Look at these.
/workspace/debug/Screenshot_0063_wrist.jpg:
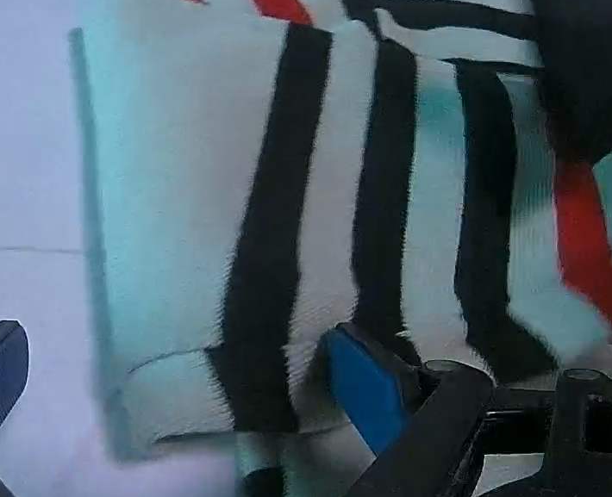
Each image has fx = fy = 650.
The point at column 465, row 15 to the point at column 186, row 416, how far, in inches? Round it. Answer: Roughly 9 inches
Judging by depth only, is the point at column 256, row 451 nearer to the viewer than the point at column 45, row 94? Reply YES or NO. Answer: YES
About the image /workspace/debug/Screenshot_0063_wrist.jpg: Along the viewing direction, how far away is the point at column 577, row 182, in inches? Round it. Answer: Roughly 9 inches
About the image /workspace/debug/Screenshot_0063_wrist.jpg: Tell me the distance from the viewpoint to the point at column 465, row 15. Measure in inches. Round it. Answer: Roughly 11 inches
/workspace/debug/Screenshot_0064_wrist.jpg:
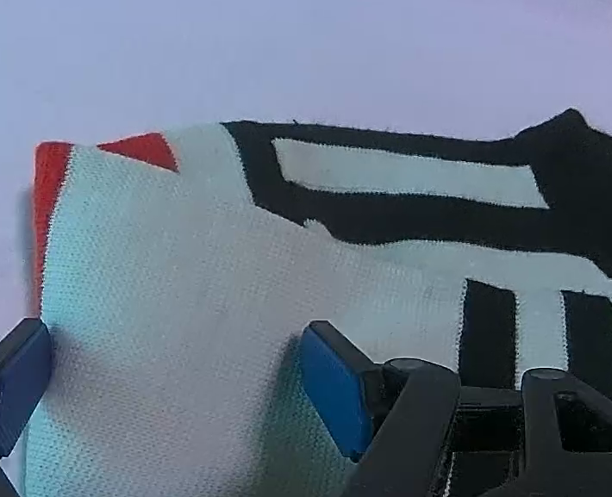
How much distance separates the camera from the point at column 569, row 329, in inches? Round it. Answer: Roughly 7 inches
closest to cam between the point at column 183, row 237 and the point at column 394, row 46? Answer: The point at column 183, row 237
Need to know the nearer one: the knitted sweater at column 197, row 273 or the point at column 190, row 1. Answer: The knitted sweater at column 197, row 273
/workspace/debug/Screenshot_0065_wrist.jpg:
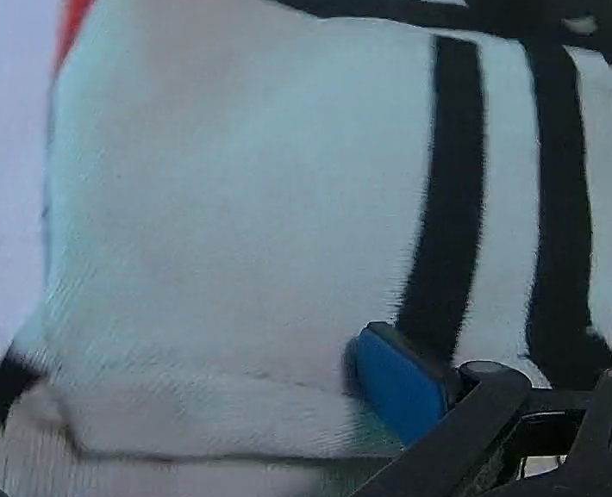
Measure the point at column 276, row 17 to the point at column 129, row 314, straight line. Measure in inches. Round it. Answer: Roughly 5 inches
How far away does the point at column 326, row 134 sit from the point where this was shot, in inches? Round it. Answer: Roughly 7 inches
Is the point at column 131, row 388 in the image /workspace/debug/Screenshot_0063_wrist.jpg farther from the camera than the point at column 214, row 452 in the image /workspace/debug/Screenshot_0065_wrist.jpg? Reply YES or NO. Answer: YES
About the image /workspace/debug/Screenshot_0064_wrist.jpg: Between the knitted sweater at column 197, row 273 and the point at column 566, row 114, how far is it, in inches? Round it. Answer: Roughly 7 inches
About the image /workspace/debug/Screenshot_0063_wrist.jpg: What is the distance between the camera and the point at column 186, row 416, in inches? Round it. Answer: Roughly 6 inches
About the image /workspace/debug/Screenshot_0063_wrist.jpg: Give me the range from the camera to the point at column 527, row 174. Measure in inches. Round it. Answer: Roughly 9 inches
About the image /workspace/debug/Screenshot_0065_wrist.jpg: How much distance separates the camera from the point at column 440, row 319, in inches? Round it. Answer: Roughly 6 inches
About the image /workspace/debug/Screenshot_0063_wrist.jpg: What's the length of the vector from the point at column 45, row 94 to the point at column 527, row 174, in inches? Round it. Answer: Roughly 7 inches
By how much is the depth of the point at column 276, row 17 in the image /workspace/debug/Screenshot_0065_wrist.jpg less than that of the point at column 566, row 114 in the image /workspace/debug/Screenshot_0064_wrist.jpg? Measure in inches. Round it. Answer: 2 inches
